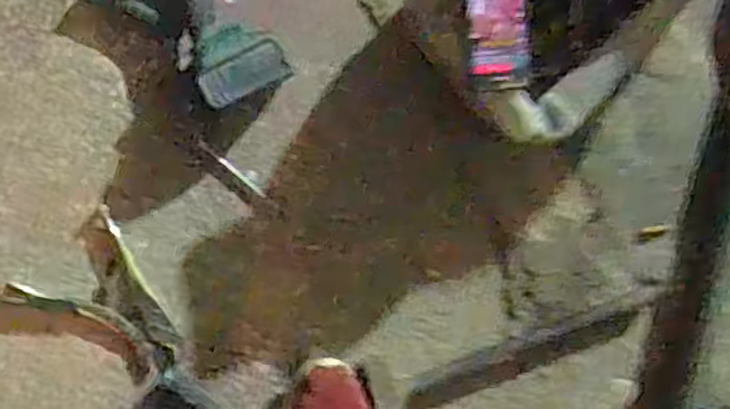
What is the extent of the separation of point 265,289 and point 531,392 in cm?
38.6

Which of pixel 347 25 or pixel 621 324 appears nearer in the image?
pixel 347 25

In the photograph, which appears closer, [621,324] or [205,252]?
[205,252]

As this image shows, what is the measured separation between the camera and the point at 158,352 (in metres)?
0.978

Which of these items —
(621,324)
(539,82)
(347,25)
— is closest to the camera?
(539,82)

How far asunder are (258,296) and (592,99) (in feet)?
1.547

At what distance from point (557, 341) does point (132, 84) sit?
0.641m

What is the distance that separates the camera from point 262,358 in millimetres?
1006

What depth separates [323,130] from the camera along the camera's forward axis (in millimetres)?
987

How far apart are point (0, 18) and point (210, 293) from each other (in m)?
0.408

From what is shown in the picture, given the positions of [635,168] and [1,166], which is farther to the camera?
[635,168]

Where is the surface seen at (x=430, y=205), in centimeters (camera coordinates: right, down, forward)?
(8.4, 0.1, 101.7)

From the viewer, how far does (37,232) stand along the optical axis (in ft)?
3.082

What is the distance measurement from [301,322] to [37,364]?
32.5cm

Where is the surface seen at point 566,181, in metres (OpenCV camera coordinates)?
(0.263, -0.030, 1.038)

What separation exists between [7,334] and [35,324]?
1.37 inches

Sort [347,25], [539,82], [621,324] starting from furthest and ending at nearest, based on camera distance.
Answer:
[621,324] → [347,25] → [539,82]

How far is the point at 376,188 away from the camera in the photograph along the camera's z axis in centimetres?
101.0

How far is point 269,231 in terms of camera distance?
99.2 cm

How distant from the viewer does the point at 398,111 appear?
99.7cm

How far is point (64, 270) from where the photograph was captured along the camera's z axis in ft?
3.113

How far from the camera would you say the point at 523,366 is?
106.5 centimetres

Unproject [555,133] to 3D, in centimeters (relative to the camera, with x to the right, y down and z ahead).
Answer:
(21.5, -8.0, 89.3)
